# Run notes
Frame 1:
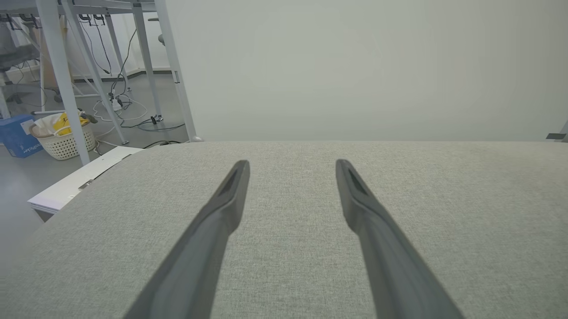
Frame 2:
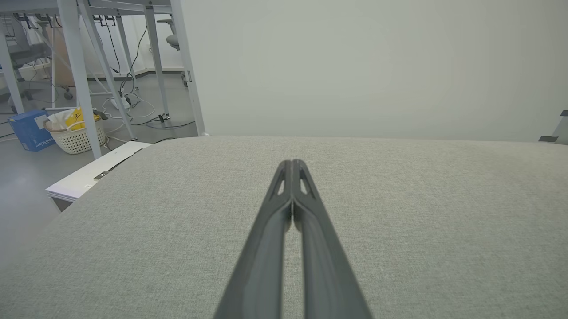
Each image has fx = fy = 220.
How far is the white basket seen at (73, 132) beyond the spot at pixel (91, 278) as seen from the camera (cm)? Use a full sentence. With the spot at pixel (91, 278) set to zero depth, the white basket seen at (73, 132) sits at 93.9 cm.
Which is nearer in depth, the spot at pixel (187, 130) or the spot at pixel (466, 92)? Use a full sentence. The nearer to the camera, of the spot at pixel (187, 130) and the spot at pixel (466, 92), is the spot at pixel (466, 92).
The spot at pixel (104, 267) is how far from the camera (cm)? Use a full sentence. The range from the camera to the spot at pixel (104, 267) is 22.1 cm.
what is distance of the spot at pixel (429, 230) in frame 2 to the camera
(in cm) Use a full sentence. The z-distance from the camera to the spot at pixel (429, 230) in frame 2 is 25.0 cm.
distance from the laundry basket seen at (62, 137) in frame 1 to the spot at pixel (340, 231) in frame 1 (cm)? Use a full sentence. distance from the laundry basket seen at (62, 137) in frame 1 to the spot at pixel (340, 231) in frame 1 is roughly 151.4 cm
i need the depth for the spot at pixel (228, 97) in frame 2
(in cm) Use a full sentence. The spot at pixel (228, 97) in frame 2 has a depth from the camera of 70.3 cm.
